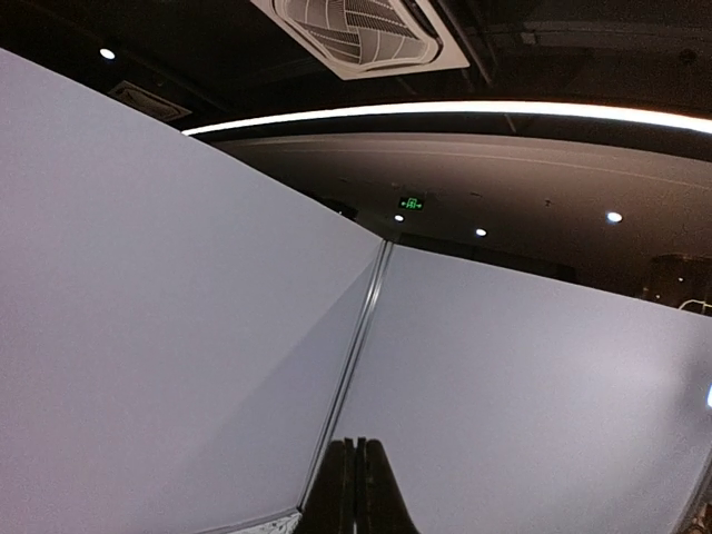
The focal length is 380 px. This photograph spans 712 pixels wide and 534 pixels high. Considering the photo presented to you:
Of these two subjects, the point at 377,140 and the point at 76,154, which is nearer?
the point at 76,154

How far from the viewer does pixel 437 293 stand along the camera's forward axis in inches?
41.34

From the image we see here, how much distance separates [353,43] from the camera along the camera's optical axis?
6.638 feet

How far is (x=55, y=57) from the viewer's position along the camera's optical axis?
3020 mm

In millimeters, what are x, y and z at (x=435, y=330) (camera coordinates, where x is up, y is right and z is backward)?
(-191, 230, -1025)

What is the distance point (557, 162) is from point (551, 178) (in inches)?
11.16

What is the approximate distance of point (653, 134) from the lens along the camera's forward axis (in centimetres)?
172.4

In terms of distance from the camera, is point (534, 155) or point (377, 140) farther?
point (377, 140)

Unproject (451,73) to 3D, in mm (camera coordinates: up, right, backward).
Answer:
(1363, 715, -2460)

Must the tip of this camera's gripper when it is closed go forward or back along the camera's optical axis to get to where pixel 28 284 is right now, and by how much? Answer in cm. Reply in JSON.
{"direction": "forward", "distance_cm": 36.3}

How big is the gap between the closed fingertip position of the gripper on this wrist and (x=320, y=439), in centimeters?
114.7

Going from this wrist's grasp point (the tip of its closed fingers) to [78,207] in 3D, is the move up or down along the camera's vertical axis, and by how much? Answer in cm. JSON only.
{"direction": "up", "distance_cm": 14.1}

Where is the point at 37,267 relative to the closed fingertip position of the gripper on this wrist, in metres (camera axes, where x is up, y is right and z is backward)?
(0.043, -0.508, -0.372)

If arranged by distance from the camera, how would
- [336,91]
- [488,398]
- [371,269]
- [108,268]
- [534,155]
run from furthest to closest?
[336,91] → [534,155] → [371,269] → [488,398] → [108,268]

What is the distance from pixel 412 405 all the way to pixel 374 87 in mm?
2640

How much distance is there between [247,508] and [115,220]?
0.875 m

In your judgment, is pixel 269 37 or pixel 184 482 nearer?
pixel 184 482

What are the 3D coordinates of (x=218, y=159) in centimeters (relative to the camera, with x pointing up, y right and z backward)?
(20.1, -26.3, -69.6)

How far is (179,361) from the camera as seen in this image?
70.9 cm

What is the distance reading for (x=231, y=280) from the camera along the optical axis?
77.7 cm

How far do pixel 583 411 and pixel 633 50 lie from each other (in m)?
2.054

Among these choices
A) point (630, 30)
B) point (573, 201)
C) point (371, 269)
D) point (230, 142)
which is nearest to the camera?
point (371, 269)

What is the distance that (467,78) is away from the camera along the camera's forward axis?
2164 mm

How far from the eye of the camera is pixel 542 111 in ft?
5.772

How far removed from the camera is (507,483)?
78.4 cm

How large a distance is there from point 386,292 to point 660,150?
77.94 inches

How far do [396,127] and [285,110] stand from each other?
122.1 centimetres
